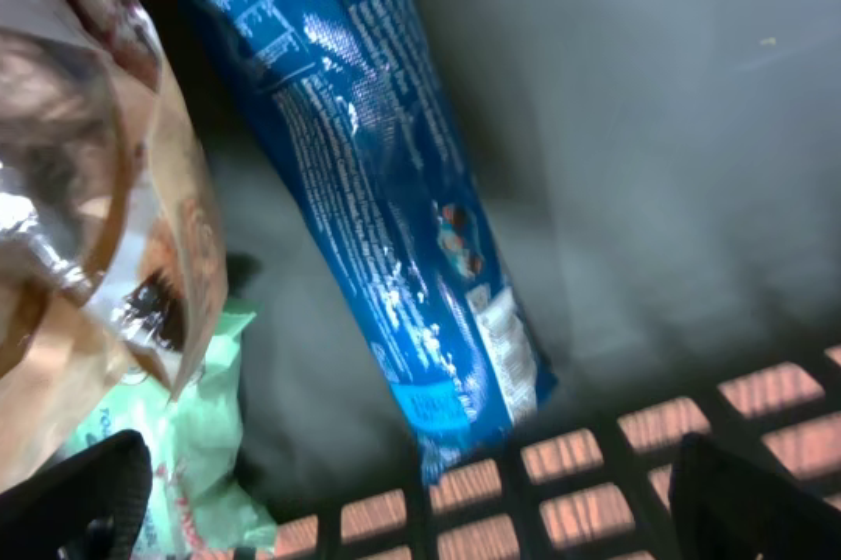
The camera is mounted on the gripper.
<question>Suppose a cable pulls the pale green packet at column 203, row 514 and the blue packet at column 324, row 64 toward the lens at the same speed. Does the blue packet at column 324, row 64 arrive first?</question>
<answer>Yes</answer>
<question>Quick one, camera's view: which side of the pale green packet at column 203, row 514 is closer to the gripper, left or right?</question>
<answer>Right</answer>
<question>A helper must lay a rope straight from the camera to one object. Which requires the shortest rope, the blue packet at column 324, row 64 or the pale green packet at column 203, row 514?</question>
<answer>The blue packet</answer>
